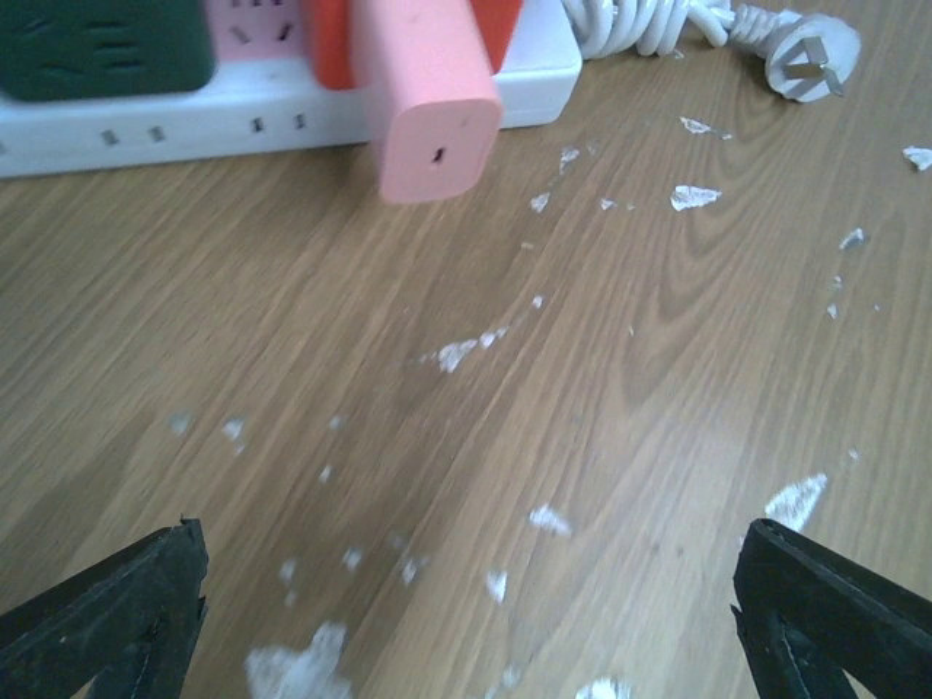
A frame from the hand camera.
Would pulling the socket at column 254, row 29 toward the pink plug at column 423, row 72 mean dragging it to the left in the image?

No

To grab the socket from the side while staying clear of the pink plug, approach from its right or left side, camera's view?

Left

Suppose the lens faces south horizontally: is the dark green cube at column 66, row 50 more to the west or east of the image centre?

East

